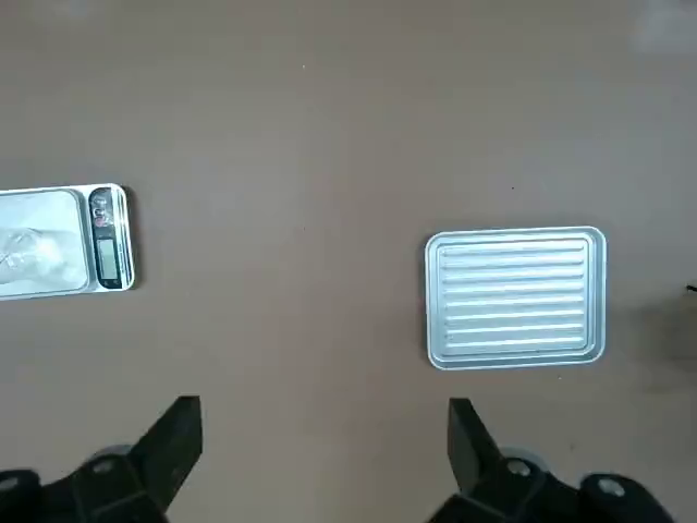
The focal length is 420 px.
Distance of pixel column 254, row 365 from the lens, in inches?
24.2 inches
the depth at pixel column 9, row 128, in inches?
22.8 inches
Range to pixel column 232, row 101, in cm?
57.8 centimeters
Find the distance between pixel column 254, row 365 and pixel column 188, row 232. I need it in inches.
8.3 inches
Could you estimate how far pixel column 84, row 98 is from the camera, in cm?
57.6 centimeters
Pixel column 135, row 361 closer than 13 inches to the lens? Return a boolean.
false
